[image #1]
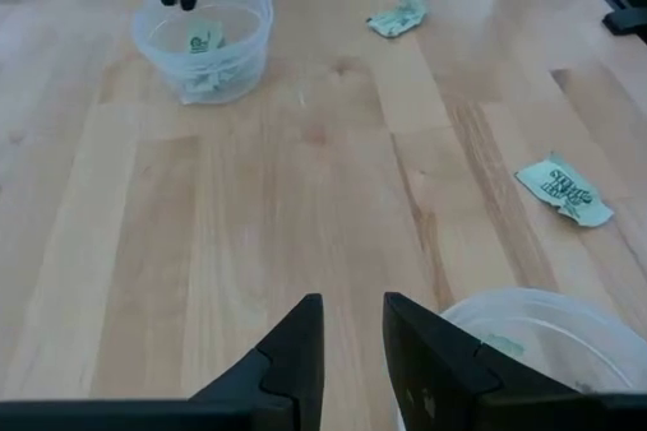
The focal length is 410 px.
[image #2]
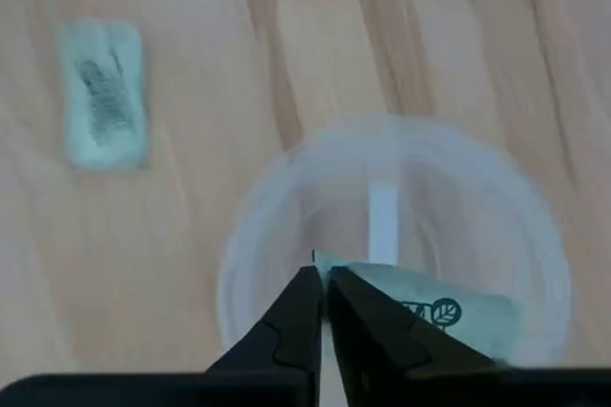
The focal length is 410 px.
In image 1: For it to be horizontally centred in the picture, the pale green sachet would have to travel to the left.
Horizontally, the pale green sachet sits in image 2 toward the left.
